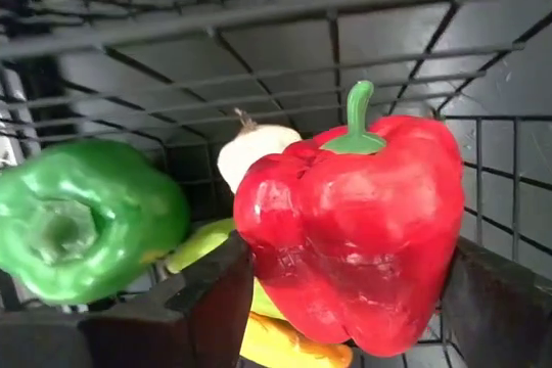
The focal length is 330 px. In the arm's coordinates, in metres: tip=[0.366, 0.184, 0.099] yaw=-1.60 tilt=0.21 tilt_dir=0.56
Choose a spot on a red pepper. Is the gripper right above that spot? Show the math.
Red pepper: at (346, 230)
Going straight down, the gripper lands at: (346, 244)
Gap right in the image ≈ 0.001 m
Gap up in the image ≈ 0.014 m
Image right, in the arm's axes = (cos(yaw), sin(yaw)) = (cos(-1.60), sin(-1.60)) = (-0.029, -1.000)
Image up, in the arm's axes = (-sin(yaw), cos(yaw)) = (1.000, -0.029)
Move = gap right × image right + gap up × image up = 0.001 × (-0.029, -1.000) + 0.014 × (1.000, -0.029) = (0.014, -0.001) m
New position = tip + move = (0.366, 0.184) + (0.014, -0.001) = (0.380, 0.183) m
Length of the move = √(0.014² + (-0.001)²) = 0.014 m
Lined up (within 0.02 m)? 0.014 < 0.02, so yes
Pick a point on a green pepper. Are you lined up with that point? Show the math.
Green pepper: at (79, 219)
Going straight down, the gripper lands at: (346, 244)
Gap right in the image ≈ -0.115 m
Gap up in the image ≈ 0.001 m
Image right, in the arm's axes = (cos(yaw), sin(yaw)) = (cos(-1.60), sin(-1.60)) = (-0.029, -1.000)
Image up, in the arm's axes = (-sin(yaw), cos(yaw)) = (1.000, -0.029)
Move = gap right × image right + gap up × image up = -0.115 × (-0.029, -1.000) + 0.001 × (1.000, -0.029) = (0.004, 0.115) m
New position = tip + move = (0.366, 0.184) + (0.004, 0.115) = (0.370, 0.299) m
Length of the move = √(0.004² + 0.115²) = 0.115 m
Lined up (within 0.02 m)? 0.115 ≥ 0.02, so no
